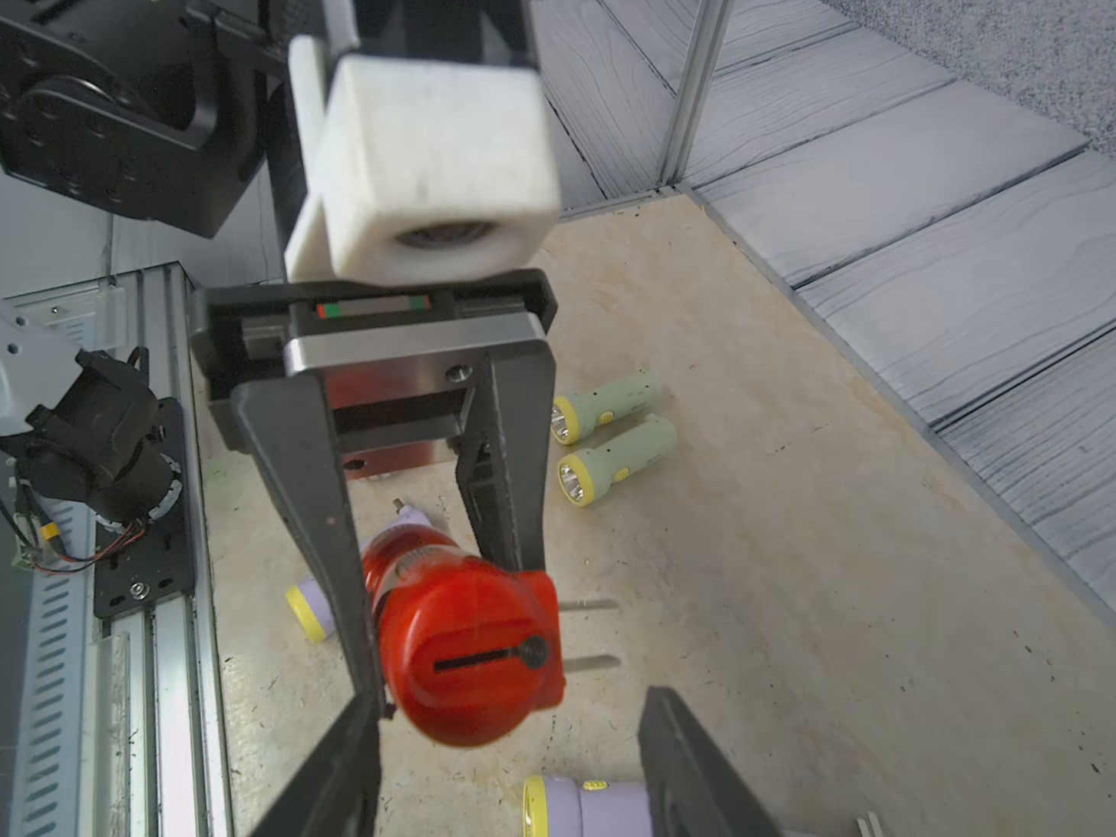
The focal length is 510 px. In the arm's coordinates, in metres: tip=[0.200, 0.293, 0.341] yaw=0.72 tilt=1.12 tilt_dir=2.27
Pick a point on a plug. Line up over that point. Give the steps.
Plug: at (590, 662)
Going straight down, the gripper lands at: (517, 716)
Offset right in the image ≈ 0.070 m
Offset up in the image ≈ 0.082 m
Image right, in the arm's axes = (cos(yaw), sin(yaw)) = (cos(0.72), sin(0.72)) = (0.752, 0.659)
Image up, in the arm's axes = (-sin(yaw), cos(yaw)) = (-0.659, 0.752)
Move = offset right × image right + offset up × image up = 0.070 × (0.752, 0.659) + 0.082 × (-0.659, 0.752) = (-0.001, 0.108) m
New position = tip + move = (0.200, 0.293) + (-0.001, 0.108) = (0.199, 0.401) m
Length of the move = √((-0.001)² + 0.108²) = 0.108 m
Lined up before the move (within 0.02 m)? 0.108 ≥ 0.02, so no
